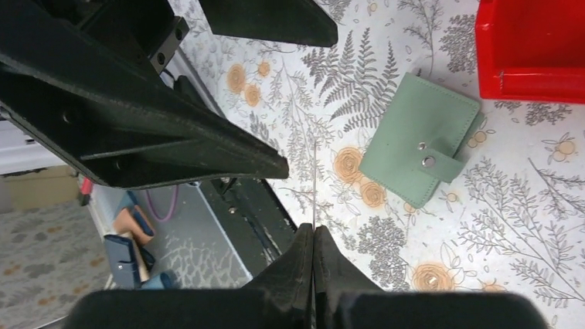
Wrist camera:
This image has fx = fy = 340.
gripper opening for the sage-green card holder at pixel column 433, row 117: 84 millimeters
